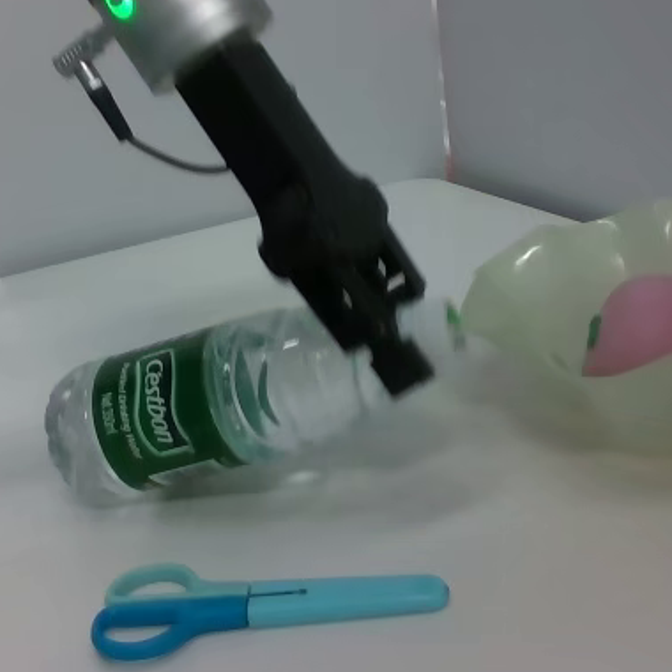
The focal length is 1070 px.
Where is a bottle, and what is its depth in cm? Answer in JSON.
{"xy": [259, 389], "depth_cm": 42.3}
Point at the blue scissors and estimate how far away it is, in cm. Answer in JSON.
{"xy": [207, 607], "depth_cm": 37.8}
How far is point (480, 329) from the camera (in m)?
0.489
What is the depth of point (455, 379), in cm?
54.4
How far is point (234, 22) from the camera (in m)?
0.381
